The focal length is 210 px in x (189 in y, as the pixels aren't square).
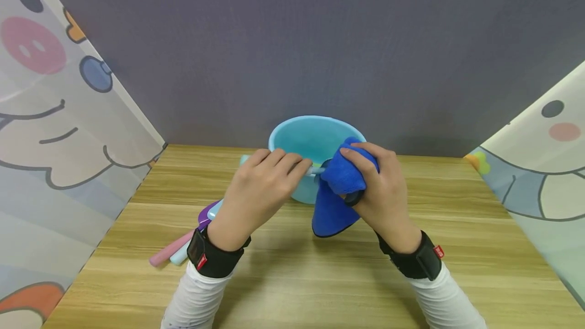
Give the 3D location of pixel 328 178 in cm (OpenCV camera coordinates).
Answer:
(4.7, 2.1, 28.5)

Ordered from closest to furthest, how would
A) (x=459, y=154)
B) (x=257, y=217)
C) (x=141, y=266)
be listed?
(x=257, y=217)
(x=141, y=266)
(x=459, y=154)

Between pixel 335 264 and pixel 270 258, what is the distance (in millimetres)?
140

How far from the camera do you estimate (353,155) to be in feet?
0.88

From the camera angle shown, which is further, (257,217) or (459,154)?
(459,154)

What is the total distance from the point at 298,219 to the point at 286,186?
0.31 meters

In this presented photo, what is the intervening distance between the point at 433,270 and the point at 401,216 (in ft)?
0.31

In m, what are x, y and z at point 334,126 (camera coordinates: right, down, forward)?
(0.096, -0.102, 0.497)

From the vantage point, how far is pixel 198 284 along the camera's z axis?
0.27 m

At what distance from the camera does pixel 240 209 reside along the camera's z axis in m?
0.24

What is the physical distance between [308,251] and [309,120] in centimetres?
34.0

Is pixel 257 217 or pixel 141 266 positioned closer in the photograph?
pixel 257 217

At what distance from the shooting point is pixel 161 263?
415mm

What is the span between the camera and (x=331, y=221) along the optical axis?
365mm

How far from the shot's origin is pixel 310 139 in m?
0.54

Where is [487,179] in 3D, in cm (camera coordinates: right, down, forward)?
(56.9, 5.0, 60.6)

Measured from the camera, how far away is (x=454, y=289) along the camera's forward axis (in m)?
0.30

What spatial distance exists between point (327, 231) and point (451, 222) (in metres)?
0.35

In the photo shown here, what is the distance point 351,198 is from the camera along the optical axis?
278 mm

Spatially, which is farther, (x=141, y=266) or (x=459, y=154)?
(x=459, y=154)

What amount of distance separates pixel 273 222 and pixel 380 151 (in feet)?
1.14

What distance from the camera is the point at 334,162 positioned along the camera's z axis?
28.0cm

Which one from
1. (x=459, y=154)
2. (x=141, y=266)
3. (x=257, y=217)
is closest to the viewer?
(x=257, y=217)
